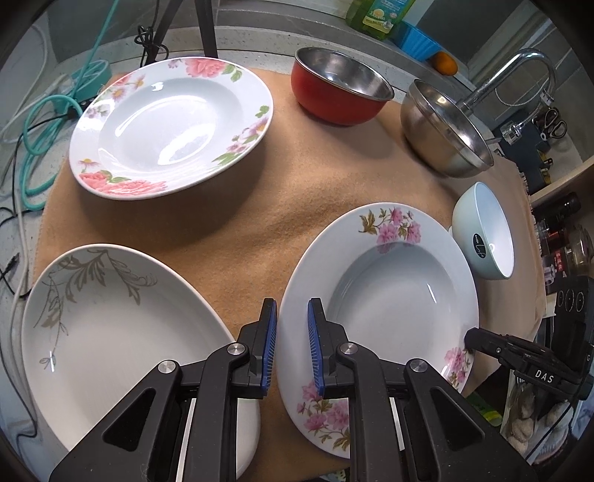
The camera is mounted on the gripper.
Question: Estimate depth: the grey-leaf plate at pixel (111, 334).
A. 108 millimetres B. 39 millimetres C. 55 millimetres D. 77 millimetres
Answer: A

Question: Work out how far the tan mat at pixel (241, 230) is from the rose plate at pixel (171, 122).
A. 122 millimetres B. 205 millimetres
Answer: A

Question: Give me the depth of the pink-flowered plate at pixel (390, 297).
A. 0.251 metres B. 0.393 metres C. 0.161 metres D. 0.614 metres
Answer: C

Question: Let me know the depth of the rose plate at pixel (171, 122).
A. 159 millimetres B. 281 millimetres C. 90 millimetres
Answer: A

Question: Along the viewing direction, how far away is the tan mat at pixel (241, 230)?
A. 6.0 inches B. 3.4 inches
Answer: A

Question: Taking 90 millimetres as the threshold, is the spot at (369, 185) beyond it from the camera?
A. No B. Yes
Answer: B

